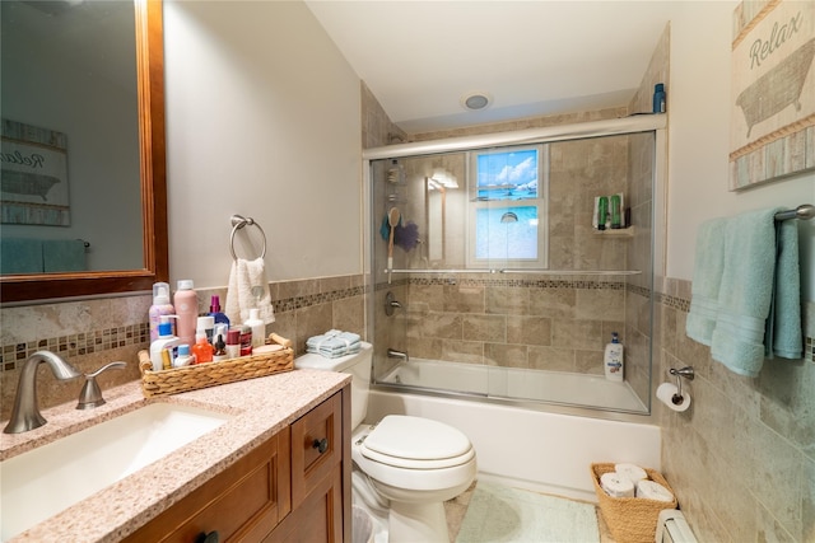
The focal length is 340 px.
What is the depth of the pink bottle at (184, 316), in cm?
101.7
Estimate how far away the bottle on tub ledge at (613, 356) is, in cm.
218.6
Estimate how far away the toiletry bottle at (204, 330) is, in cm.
104.0
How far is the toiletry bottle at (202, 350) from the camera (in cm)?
99.3
